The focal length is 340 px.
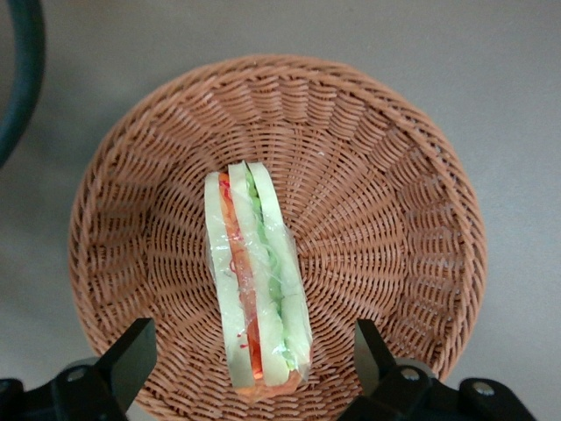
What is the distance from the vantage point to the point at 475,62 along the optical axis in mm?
261

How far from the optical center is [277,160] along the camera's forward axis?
0.27 metres

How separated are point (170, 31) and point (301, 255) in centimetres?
20.6

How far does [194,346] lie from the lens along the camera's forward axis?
11.52 inches

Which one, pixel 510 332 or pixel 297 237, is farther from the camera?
pixel 510 332

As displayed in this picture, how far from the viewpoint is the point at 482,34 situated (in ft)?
0.85

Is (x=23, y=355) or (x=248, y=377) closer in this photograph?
(x=248, y=377)

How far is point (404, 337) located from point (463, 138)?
0.17 metres

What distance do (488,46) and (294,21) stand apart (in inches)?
5.90

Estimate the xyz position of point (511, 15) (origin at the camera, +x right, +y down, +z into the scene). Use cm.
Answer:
(17.2, -15.0, 25.5)

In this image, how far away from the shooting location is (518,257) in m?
0.28

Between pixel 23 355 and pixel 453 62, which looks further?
pixel 23 355

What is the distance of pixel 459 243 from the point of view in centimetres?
23.1

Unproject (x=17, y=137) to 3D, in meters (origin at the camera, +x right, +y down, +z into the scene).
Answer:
(-0.222, -0.065, 0.283)

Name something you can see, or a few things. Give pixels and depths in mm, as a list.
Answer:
- sandwich (256, 280): 197 mm

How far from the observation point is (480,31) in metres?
0.26

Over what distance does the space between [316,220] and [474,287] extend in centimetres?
12.0

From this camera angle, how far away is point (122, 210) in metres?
0.26
